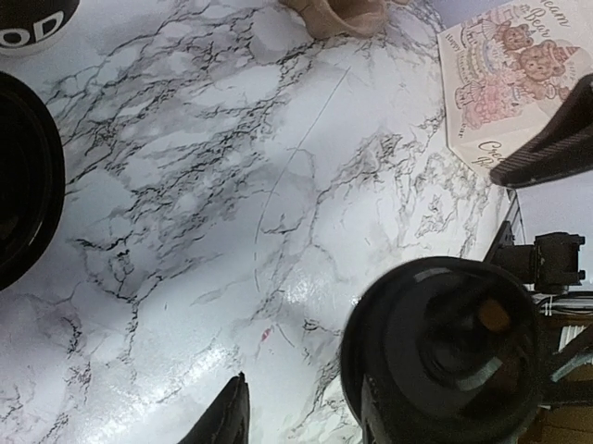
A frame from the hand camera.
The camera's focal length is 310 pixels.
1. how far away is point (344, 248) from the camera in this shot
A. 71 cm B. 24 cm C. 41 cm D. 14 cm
B. 24 cm
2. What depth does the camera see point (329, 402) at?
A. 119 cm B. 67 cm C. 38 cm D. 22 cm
D. 22 cm
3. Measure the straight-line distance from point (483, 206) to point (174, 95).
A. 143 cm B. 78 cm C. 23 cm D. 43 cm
D. 43 cm
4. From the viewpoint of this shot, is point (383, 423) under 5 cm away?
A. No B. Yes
A. No
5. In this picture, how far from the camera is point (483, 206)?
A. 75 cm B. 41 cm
B. 41 cm
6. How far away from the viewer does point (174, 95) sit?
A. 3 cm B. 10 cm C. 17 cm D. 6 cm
C. 17 cm
